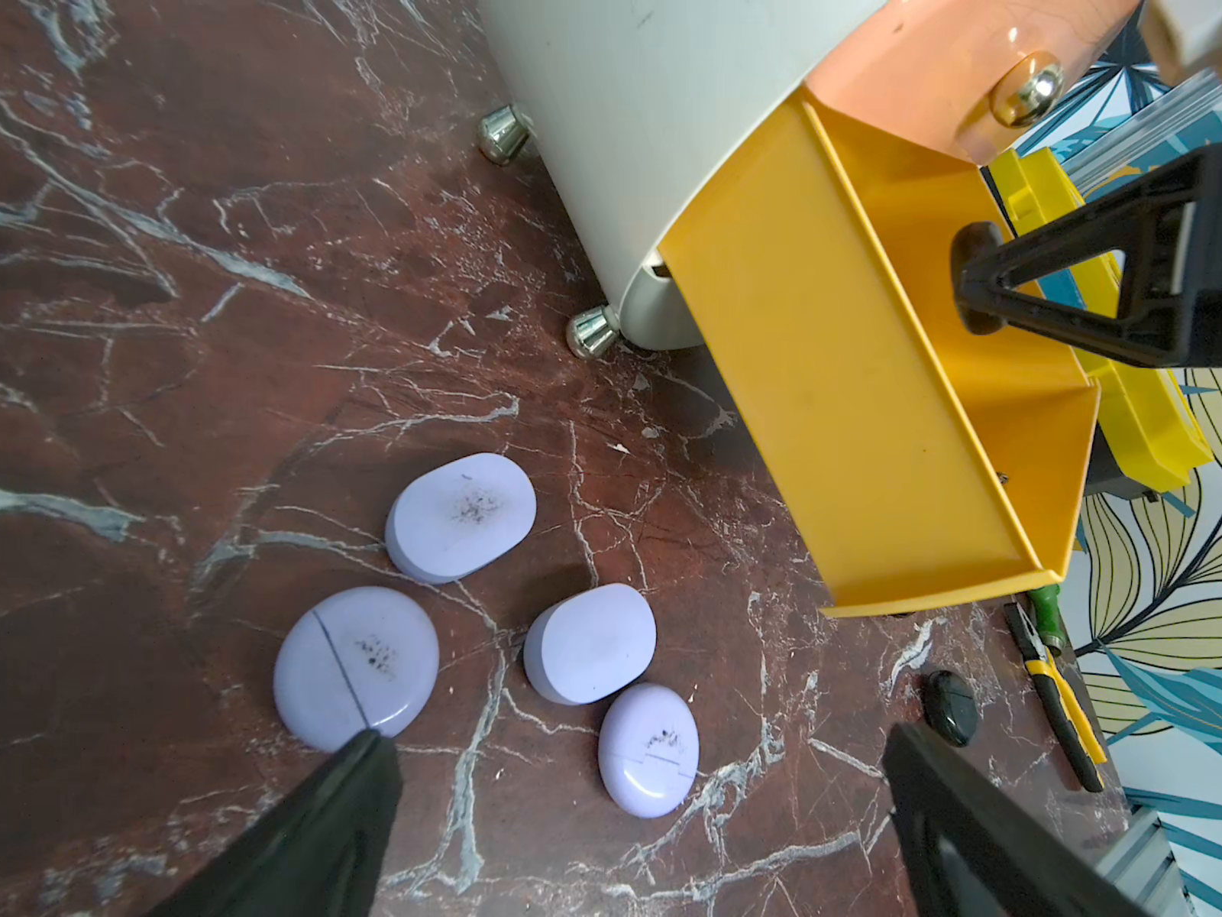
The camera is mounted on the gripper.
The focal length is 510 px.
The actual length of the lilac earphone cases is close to 6.1 centimeters.
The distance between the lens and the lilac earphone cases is 21.5 centimeters.
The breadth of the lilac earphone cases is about 4.1 centimeters.
